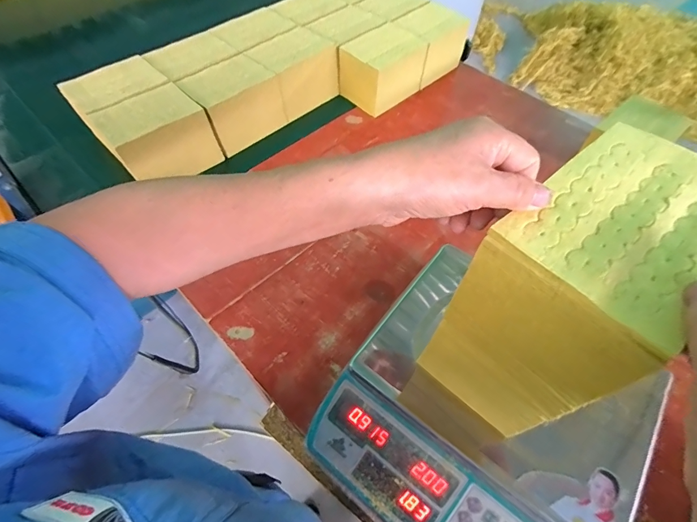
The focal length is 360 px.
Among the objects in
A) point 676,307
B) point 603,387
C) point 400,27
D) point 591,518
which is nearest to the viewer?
point 676,307

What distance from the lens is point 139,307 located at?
109.1 centimetres

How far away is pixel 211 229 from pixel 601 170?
0.901ft

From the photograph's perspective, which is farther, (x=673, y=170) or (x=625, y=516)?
(x=625, y=516)

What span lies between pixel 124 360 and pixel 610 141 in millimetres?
396

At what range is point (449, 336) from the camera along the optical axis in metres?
0.342

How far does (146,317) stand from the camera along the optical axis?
138.9cm

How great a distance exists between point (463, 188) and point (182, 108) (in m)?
0.586

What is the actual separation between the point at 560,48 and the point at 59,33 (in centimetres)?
262.6

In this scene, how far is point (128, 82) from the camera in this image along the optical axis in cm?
67.6

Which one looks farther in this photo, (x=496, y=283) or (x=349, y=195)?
(x=496, y=283)

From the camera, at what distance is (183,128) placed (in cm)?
64.1

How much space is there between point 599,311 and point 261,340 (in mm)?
424

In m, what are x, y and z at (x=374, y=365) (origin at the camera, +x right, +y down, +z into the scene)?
(0.043, 0.174, 0.607)

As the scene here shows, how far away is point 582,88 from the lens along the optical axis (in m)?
2.289

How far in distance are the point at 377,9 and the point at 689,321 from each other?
3.055 ft

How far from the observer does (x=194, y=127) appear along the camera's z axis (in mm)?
659

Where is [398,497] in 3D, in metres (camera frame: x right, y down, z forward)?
(0.053, 0.253, 0.389)

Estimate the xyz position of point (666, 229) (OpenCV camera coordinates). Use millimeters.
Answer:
(202, -20, 231)

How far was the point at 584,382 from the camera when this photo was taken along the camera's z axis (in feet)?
0.804

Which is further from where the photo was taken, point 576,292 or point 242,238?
point 242,238

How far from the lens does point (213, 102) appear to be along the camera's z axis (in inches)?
25.61

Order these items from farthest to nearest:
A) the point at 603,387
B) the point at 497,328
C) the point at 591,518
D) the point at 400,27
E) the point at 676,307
the point at 400,27, the point at 591,518, the point at 497,328, the point at 603,387, the point at 676,307
